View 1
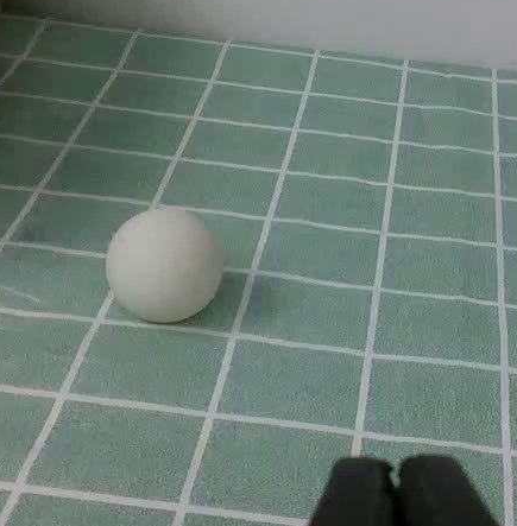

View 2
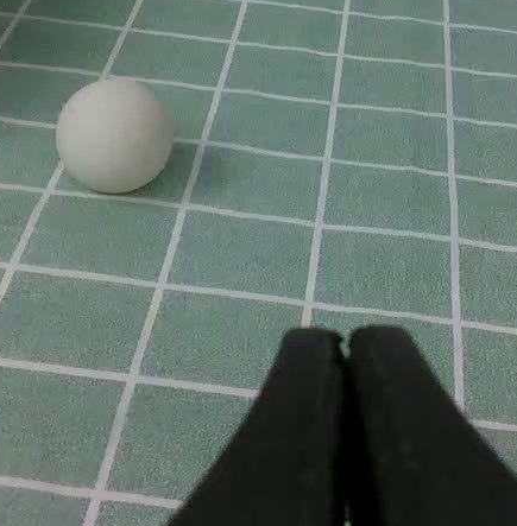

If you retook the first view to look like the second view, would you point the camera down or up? Down
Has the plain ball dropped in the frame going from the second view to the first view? Yes
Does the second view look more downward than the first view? Yes
